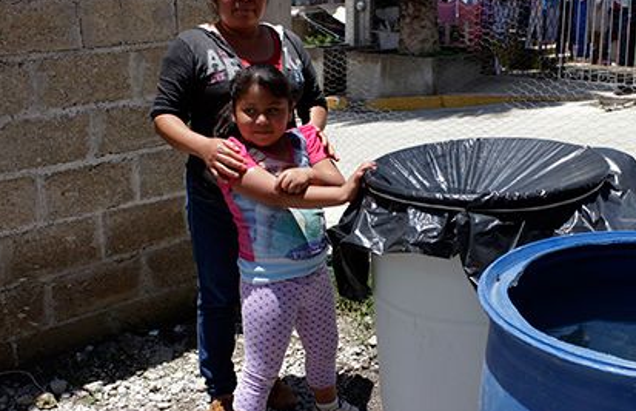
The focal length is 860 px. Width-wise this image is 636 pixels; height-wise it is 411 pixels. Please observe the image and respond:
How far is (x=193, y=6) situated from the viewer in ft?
13.9

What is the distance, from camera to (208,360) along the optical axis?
134 inches

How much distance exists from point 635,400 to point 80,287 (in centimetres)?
305

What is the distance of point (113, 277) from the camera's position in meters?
4.14

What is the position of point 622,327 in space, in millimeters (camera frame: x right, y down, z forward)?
(751, 300, 2087)

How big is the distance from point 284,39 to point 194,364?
63.3 inches

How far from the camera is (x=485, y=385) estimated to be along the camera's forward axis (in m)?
1.83

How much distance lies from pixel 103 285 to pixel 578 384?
9.77 feet

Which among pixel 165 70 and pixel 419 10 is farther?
pixel 419 10

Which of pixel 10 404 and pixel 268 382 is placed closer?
pixel 268 382

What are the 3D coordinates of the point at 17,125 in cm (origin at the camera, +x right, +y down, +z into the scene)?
(-127, -34, 369)

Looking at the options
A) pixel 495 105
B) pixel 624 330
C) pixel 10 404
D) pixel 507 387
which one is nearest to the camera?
pixel 507 387

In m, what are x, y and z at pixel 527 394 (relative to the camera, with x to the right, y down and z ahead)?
(0.40, 0.37, 1.64)

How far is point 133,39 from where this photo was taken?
13.2 ft

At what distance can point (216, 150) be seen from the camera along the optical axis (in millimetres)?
2746

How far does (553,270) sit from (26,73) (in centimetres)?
252

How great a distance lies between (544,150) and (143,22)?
2.16 m

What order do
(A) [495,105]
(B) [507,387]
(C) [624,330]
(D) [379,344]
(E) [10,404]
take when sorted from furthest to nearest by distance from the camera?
1. (A) [495,105]
2. (E) [10,404]
3. (D) [379,344]
4. (C) [624,330]
5. (B) [507,387]

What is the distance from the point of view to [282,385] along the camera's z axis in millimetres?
3601

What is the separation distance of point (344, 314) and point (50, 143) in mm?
1635

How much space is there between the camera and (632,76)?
12.6 m

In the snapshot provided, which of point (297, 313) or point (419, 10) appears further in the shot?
point (419, 10)

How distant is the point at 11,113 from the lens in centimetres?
366
